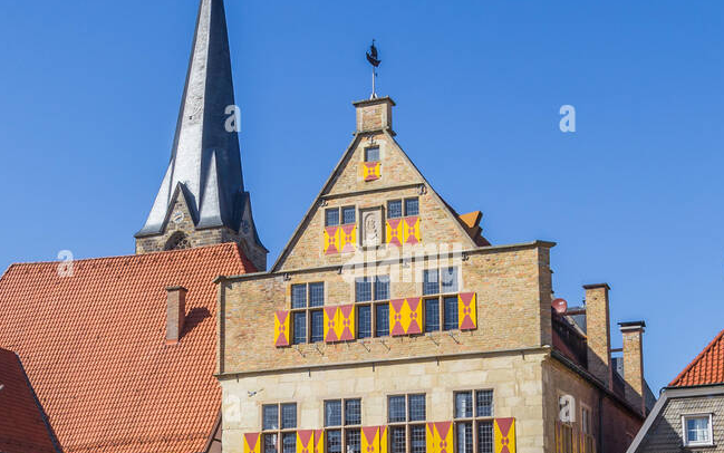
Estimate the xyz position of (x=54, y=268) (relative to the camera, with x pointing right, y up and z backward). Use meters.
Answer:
(-12.17, -1.67, -49.39)

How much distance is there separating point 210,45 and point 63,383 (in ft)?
96.5

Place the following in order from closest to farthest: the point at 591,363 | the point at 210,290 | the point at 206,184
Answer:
1. the point at 591,363
2. the point at 210,290
3. the point at 206,184

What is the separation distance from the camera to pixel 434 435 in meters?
30.9

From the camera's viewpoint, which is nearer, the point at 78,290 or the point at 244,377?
the point at 244,377

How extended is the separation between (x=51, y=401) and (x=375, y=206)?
16.7 meters

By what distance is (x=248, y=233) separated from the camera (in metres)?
68.3

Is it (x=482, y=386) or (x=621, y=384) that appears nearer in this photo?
(x=482, y=386)

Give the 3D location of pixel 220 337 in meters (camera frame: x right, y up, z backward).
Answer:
(-3.89, -3.05, -34.01)

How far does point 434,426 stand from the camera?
30.9 meters

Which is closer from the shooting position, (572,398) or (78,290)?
(572,398)

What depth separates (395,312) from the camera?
31.9 meters

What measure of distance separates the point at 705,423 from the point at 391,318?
977 centimetres

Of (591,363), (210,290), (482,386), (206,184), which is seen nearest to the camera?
(482,386)

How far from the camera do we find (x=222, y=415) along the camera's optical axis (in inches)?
1395

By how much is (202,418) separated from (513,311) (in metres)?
13.1

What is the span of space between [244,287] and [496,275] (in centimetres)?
734

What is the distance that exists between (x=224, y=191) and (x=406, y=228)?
118 ft

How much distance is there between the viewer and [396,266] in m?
32.2

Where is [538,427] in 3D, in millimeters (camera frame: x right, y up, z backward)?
(4307, -4913, -29880)

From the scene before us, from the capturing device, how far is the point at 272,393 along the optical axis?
3304cm

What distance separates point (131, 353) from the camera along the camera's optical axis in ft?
144

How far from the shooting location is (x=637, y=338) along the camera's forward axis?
40.9 meters
